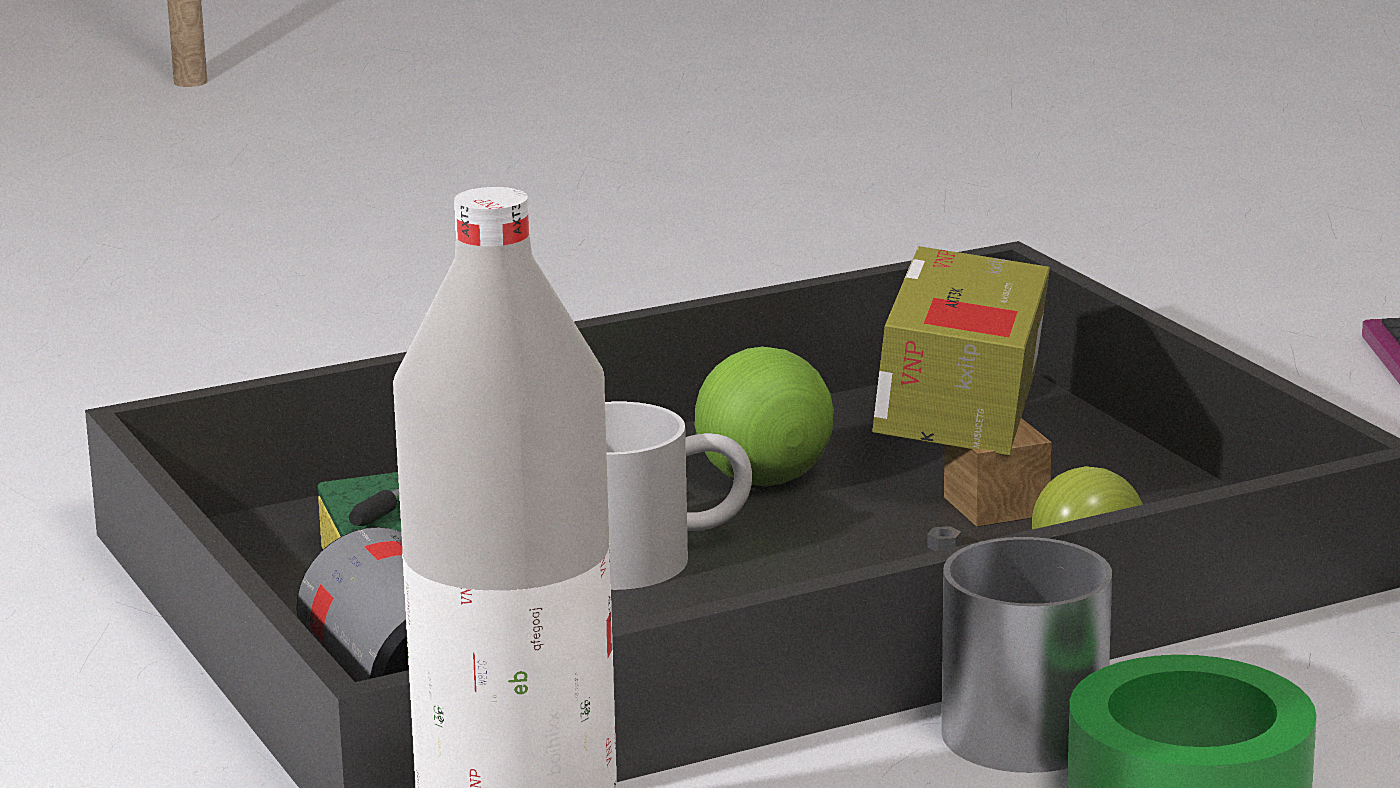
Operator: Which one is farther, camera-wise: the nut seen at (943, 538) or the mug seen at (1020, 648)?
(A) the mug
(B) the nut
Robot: B
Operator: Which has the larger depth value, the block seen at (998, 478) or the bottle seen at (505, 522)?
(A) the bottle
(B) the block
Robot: B
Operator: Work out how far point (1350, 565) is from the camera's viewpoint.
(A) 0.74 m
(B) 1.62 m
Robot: B
